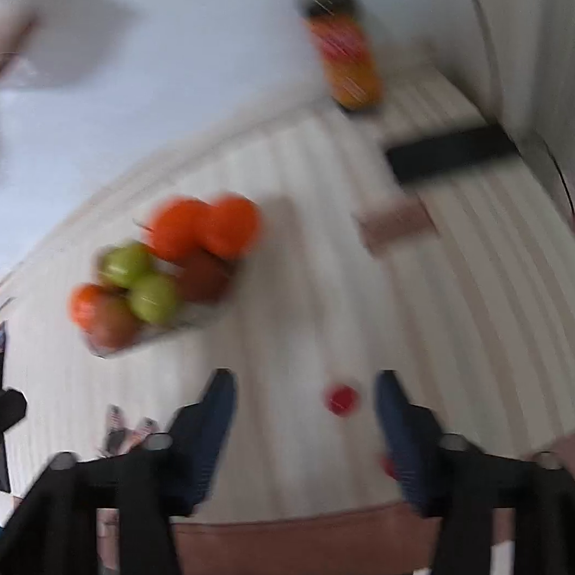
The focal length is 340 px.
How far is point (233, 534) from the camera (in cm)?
26.0
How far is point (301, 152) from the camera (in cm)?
40.3
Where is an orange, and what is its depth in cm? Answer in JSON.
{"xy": [229, 229], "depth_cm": 29.6}
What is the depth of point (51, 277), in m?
0.518
